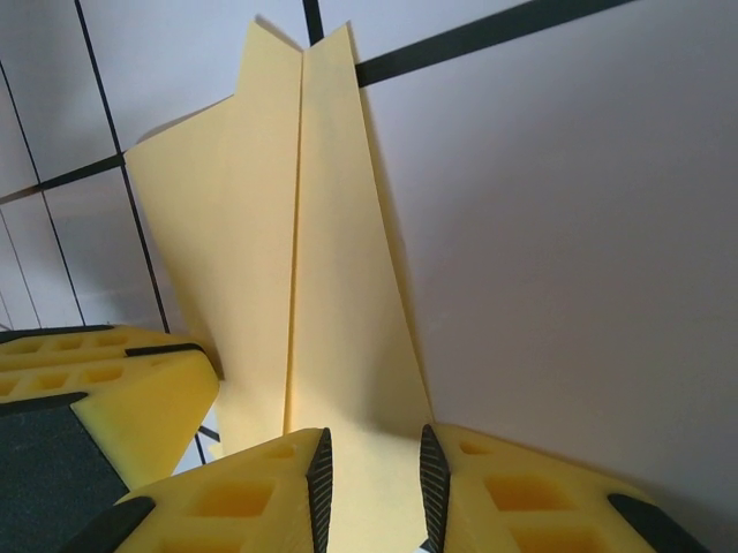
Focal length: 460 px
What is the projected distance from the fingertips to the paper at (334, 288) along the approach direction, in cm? 2.0
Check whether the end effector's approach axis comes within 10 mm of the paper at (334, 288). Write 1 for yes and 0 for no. 0
